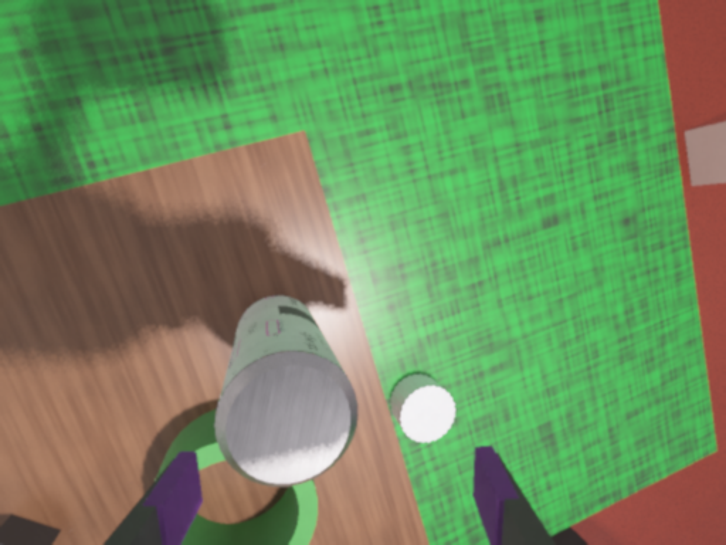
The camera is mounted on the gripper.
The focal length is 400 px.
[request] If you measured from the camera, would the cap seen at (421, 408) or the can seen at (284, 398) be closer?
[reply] The can
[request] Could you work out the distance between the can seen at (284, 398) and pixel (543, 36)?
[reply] 31.7 cm
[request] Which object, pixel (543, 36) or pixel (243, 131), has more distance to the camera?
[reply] Pixel (543, 36)
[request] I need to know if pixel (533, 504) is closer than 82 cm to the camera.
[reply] Yep
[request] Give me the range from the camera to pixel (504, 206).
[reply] 30.8 cm
